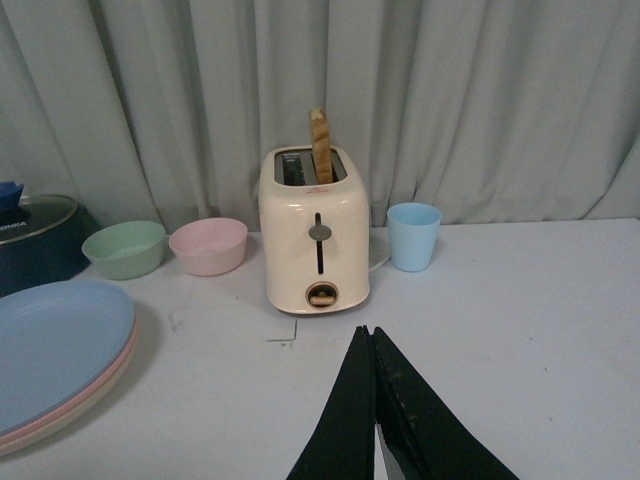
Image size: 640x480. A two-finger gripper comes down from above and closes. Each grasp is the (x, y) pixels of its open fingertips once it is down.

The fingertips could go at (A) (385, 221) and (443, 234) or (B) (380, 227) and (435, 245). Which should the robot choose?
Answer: A

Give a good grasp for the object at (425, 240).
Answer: [[382, 226], [443, 232]]

